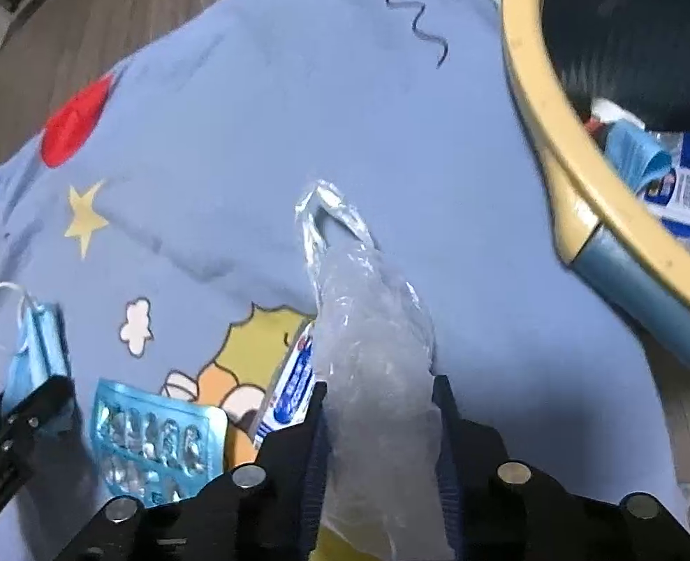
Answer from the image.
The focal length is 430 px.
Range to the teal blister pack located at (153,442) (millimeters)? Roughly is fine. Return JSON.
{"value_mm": 181}
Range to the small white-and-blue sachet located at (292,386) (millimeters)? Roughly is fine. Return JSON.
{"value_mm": 164}
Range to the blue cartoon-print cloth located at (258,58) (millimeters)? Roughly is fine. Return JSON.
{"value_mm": 214}
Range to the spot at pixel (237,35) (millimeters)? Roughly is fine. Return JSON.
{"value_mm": 224}
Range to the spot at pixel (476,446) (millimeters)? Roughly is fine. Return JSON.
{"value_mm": 86}
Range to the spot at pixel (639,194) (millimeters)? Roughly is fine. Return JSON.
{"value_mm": 255}
